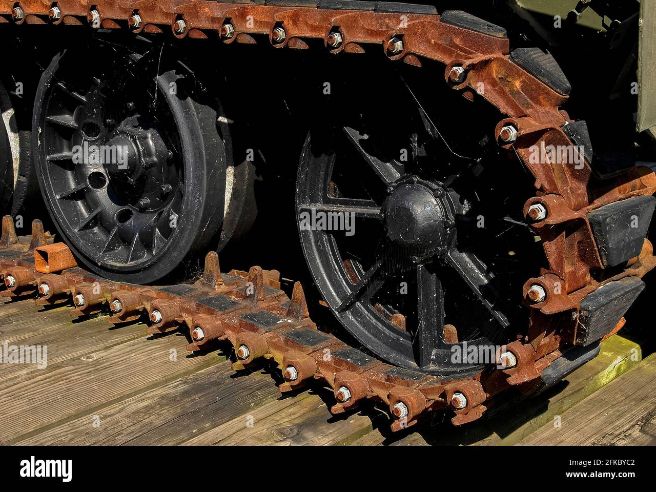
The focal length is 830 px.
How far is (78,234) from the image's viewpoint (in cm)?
438

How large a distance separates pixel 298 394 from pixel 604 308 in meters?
1.32

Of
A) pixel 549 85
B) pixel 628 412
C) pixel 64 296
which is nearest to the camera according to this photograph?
pixel 549 85

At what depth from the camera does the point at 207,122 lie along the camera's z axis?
374 centimetres

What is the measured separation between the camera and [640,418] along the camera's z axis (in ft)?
10.7

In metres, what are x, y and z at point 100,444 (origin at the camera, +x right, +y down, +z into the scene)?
(-0.83, 0.72, 3.03)

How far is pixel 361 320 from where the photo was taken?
3.47 meters

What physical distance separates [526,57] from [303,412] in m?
1.58

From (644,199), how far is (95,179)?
2856 millimetres

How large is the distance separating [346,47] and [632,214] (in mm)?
1126

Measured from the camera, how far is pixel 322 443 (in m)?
3.05

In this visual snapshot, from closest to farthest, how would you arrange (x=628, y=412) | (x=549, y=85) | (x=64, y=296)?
1. (x=549, y=85)
2. (x=628, y=412)
3. (x=64, y=296)

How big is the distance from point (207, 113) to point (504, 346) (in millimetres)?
1792

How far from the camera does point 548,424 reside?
3260mm

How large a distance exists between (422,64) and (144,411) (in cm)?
170

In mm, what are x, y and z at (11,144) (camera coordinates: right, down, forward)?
(-1810, -578, 4725)

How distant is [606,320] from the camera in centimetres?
277

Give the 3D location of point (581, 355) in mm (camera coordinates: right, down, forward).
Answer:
(906, 391, 2962)

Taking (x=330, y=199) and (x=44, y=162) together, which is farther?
(x=44, y=162)

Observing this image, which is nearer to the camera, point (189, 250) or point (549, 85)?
point (549, 85)

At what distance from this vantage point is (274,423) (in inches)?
125

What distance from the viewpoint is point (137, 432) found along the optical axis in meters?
3.10
